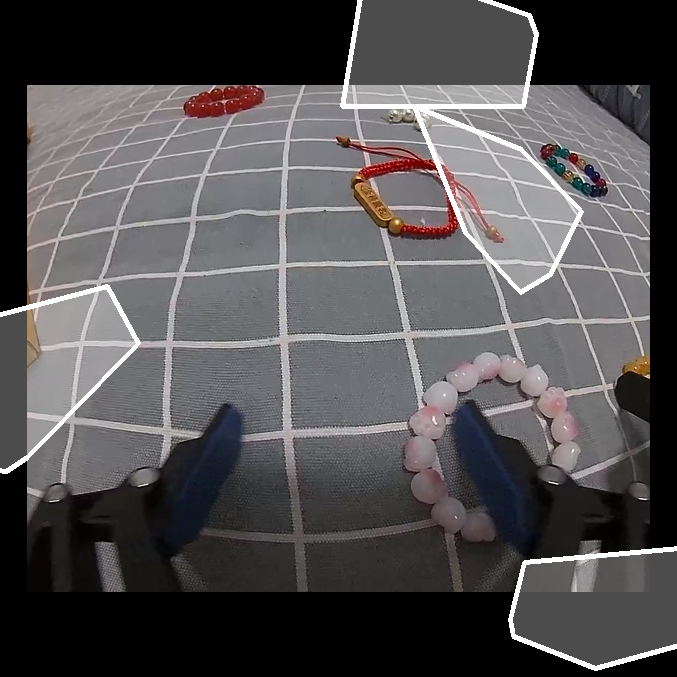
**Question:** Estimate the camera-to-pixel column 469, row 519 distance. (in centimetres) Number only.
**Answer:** 9.8

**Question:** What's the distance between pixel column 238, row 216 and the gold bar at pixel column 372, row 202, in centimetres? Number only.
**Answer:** 6.9

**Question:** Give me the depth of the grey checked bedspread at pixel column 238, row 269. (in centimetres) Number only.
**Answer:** 14.8

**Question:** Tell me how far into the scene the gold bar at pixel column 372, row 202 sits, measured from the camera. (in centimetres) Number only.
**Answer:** 16.3

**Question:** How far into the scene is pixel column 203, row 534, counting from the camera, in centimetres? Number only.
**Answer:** 9.3

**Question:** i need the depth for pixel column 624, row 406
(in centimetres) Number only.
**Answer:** 11.8

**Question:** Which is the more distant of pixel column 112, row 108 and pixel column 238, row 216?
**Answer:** pixel column 112, row 108

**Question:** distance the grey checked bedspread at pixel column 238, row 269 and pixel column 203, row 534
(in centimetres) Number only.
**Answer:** 11.0

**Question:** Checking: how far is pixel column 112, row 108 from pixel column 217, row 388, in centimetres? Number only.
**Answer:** 38.0

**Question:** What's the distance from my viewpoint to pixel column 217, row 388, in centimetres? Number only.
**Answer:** 12.1

